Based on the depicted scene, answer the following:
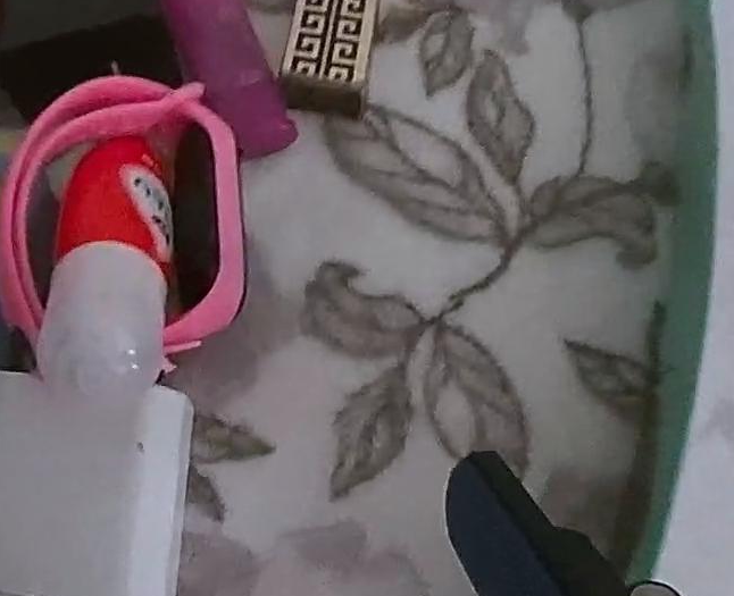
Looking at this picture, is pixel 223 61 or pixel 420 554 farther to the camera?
pixel 223 61

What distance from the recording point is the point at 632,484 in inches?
5.78

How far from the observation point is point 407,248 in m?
0.16

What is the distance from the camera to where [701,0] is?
163mm

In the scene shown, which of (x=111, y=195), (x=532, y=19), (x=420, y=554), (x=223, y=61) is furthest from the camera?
(x=532, y=19)

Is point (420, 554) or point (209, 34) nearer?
point (420, 554)

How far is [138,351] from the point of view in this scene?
98 mm

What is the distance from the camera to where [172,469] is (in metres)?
0.12

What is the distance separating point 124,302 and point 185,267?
3.5 centimetres

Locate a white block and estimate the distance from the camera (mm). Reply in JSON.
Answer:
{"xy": [78, 505], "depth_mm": 112}

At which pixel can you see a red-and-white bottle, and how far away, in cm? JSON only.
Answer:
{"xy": [118, 210], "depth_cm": 11.7}

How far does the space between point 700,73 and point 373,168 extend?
0.295 ft

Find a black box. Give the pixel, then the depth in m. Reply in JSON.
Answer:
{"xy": [84, 6], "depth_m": 0.141}

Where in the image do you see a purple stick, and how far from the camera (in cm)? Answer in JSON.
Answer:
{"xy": [220, 40], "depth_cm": 16.4}

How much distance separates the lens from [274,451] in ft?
0.47

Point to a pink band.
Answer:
(118, 119)

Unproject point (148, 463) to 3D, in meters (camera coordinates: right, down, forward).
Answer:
(-0.038, 0.030, 0.117)

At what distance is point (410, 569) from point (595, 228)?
0.294 feet

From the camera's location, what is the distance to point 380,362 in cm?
15.1

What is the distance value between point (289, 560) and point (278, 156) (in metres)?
0.09

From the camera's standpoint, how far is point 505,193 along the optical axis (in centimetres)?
16.7

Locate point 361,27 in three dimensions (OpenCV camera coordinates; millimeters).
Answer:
(1, -65, 162)
